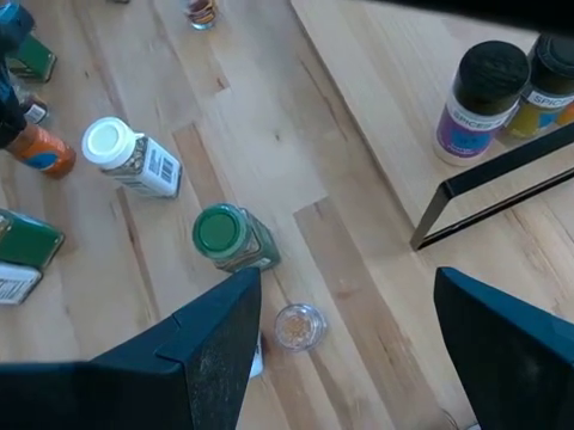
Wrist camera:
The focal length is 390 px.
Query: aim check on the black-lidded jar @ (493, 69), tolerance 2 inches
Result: no
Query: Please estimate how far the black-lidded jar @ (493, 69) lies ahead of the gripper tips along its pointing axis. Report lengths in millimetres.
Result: Still 174 millimetres.
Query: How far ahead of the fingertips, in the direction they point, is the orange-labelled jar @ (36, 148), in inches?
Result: The orange-labelled jar @ (36, 148) is 12.3 inches ahead.
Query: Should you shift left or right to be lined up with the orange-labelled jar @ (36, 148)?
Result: I'd say left.
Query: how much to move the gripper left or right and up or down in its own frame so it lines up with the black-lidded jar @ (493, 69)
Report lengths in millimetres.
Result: You'd move 106 millimetres to the right and 57 millimetres up.
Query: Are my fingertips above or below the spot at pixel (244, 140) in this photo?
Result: In the photo, the fingertips are below the spot at pixel (244, 140).
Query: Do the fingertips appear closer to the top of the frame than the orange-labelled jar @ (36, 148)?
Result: No.
